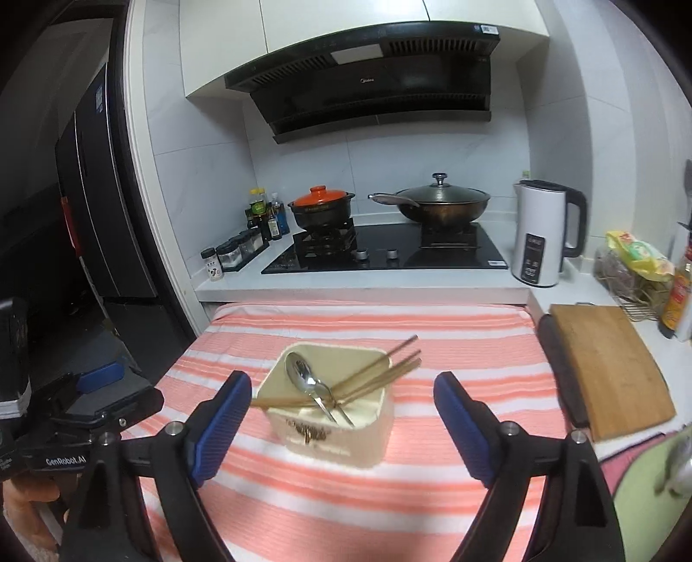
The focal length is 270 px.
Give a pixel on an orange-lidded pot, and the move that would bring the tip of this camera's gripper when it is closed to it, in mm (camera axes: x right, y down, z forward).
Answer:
(321, 203), offset (-66, -347, 702)

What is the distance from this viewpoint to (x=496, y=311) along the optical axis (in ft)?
1.822

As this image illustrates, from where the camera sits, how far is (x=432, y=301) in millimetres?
620

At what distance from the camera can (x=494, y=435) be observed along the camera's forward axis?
0.071m

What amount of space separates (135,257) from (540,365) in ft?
4.218

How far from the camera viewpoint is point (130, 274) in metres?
0.875

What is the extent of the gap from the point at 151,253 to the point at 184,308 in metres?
0.233

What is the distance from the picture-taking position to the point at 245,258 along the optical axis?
0.984 meters

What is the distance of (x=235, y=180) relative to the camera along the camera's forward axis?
103.8 cm

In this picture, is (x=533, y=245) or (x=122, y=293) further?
(x=122, y=293)

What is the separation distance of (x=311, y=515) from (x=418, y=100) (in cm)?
116.6

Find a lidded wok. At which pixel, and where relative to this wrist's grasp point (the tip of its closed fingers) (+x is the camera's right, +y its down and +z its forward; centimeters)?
(441,203), offset (27.3, -29.6, 53.0)

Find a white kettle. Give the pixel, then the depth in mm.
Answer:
(541, 234), 465 mm

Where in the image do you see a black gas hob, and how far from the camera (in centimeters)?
[389, 255], 75.5 centimeters

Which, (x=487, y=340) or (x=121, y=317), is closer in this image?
(x=487, y=340)

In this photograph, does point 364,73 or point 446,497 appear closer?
point 446,497

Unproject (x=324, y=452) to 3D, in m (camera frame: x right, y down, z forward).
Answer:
(-0.024, 0.212, 0.322)

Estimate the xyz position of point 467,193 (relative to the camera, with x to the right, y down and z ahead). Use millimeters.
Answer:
(385, -324, 704)

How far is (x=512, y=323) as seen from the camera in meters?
0.511

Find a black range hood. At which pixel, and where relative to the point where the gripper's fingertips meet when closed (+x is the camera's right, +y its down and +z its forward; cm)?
(368, 74), offset (9.1, -81.0, 54.1)

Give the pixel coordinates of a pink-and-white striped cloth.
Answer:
[389,510]

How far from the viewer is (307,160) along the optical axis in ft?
3.556

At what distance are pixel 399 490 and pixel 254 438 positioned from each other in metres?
0.250
